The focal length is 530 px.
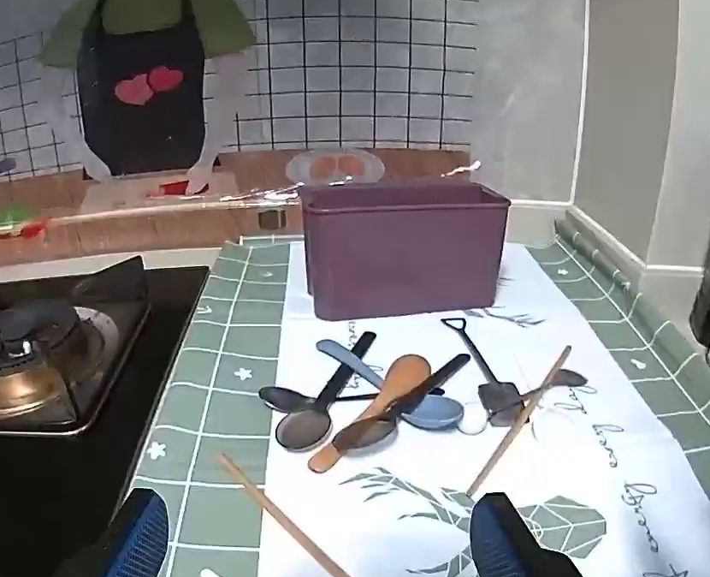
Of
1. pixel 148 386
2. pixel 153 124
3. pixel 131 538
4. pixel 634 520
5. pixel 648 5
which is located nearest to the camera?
pixel 131 538

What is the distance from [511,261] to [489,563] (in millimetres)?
561

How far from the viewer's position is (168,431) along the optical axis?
33.7cm

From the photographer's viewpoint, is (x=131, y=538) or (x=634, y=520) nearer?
(x=131, y=538)

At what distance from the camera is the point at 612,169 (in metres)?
0.558

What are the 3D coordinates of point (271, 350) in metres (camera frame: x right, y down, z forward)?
(-0.070, 0.052, 0.438)

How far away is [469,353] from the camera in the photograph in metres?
0.441

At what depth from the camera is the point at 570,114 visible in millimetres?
616

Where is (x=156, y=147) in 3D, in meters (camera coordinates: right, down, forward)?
(-0.240, -0.180, 0.604)

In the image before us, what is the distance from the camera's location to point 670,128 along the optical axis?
43.2 centimetres

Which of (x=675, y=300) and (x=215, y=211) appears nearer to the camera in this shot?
(x=675, y=300)

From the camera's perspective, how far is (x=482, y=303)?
0.510m

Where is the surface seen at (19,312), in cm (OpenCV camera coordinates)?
(-31.7, 1.4, 42.6)

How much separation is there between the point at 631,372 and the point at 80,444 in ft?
1.479

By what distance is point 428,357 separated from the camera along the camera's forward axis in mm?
435

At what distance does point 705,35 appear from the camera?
385 mm

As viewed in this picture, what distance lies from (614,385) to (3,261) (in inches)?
29.99

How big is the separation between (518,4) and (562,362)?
0.428m

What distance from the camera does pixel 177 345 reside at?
1.440 ft

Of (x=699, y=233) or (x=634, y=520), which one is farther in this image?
(x=699, y=233)

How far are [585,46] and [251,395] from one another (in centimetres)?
57.4

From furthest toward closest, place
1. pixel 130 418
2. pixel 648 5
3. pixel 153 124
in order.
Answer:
1. pixel 153 124
2. pixel 648 5
3. pixel 130 418

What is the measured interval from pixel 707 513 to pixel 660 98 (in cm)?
38.5
